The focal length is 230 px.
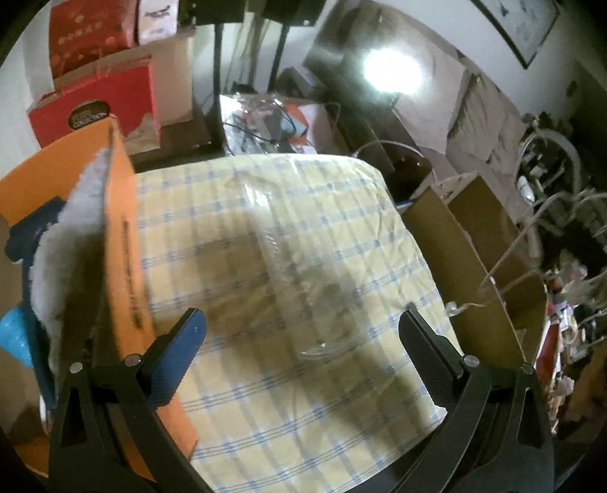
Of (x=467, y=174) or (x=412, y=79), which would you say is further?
(x=412, y=79)

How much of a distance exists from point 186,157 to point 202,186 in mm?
352

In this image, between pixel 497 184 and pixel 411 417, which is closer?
pixel 411 417

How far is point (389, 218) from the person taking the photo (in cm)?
30.8

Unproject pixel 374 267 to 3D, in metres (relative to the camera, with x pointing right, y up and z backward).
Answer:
(0.086, -0.027, -0.267)

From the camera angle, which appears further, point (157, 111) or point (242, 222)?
point (157, 111)

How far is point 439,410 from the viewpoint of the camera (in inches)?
7.69

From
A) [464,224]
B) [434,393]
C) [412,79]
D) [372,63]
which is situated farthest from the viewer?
[412,79]

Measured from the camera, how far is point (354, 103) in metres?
0.60

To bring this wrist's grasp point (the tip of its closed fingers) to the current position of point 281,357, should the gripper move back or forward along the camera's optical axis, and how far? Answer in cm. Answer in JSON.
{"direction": "forward", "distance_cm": 6.4}

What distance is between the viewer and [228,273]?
0.22 metres

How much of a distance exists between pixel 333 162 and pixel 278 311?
0.23 meters

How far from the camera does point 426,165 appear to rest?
45.0cm

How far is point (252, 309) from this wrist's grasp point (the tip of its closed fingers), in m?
0.09

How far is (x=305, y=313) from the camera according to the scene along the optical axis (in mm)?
220

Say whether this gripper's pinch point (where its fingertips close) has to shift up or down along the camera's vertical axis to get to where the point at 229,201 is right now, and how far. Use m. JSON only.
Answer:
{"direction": "up", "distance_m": 0.084}

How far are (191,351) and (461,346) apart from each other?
379mm

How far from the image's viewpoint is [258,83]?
0.86 meters

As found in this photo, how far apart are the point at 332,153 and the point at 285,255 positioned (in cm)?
53.3

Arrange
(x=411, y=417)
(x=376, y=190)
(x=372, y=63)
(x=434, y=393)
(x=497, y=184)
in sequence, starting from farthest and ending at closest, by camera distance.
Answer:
(x=497, y=184)
(x=372, y=63)
(x=376, y=190)
(x=411, y=417)
(x=434, y=393)

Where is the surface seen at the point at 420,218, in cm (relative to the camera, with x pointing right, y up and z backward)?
(17.8, 4.0, -31.7)

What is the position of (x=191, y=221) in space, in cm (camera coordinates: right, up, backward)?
(-11.9, 2.6, -23.1)

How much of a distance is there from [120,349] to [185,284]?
0.12 m

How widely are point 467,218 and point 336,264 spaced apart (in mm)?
407

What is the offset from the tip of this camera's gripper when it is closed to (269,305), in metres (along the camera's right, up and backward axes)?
(-0.030, -0.022, -0.084)

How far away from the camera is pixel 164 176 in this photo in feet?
0.80

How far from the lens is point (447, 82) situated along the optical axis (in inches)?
27.71
